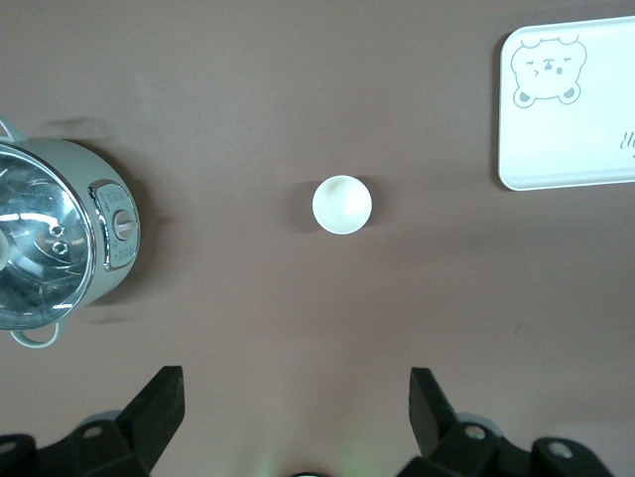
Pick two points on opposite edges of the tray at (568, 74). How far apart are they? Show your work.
Real span ≈ 22.1 cm
Edge pixels: (567, 23), (567, 186)
Span in the image = 186 − 23 = 163 px
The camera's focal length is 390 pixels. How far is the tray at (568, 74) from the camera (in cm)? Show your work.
Distance = focal length × real span ÷ span in the image = 390 × 22.1 ÷ 163 = 52.9 cm
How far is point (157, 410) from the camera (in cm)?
12.7
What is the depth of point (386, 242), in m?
0.598
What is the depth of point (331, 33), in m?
0.532
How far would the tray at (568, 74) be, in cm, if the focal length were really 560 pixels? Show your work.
Distance = focal length × real span ÷ span in the image = 560 × 22.1 ÷ 163 = 75.9 cm
